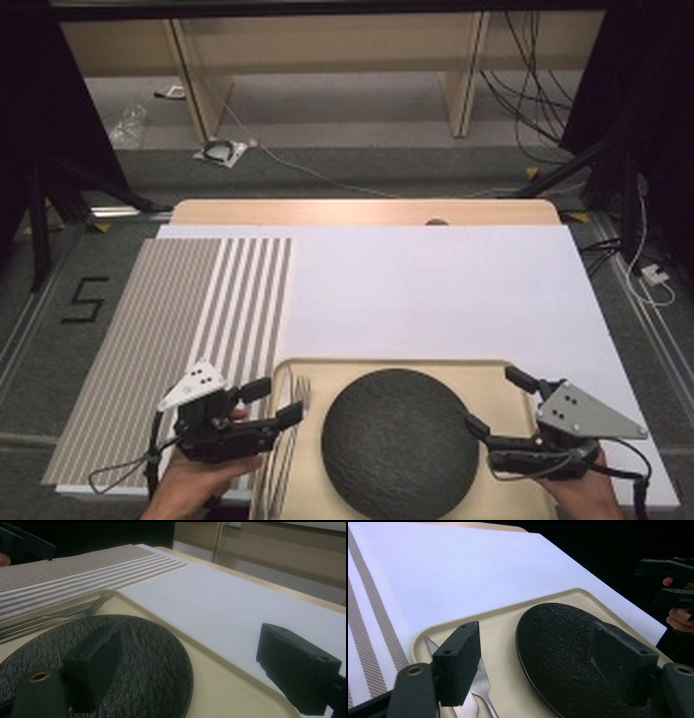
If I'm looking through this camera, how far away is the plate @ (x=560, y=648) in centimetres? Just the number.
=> 25.9
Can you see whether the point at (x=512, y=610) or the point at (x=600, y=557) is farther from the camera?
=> point at (x=600, y=557)
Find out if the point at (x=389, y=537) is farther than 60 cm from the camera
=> No
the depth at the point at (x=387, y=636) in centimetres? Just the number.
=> 19.3
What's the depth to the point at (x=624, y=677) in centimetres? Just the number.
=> 7.3
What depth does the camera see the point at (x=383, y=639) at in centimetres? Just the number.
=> 18.9
